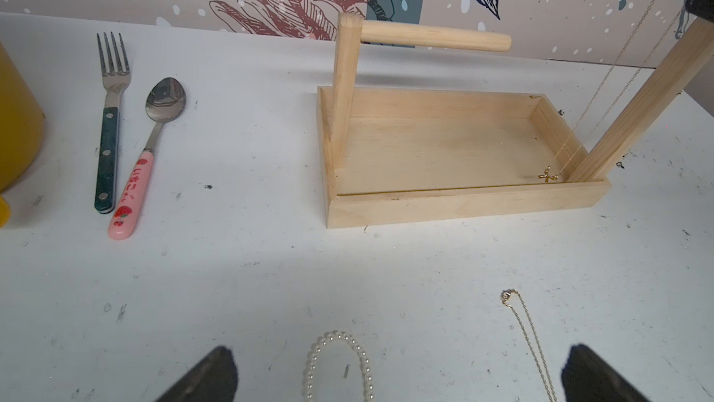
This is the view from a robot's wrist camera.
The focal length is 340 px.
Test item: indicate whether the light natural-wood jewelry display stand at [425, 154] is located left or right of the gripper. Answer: Right
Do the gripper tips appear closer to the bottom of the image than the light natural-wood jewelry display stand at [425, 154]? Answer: Yes
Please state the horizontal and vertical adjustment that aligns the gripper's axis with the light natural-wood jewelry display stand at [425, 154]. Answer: 32 millimetres to the right, then 76 millimetres down
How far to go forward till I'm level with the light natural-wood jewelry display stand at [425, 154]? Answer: 294 millimetres
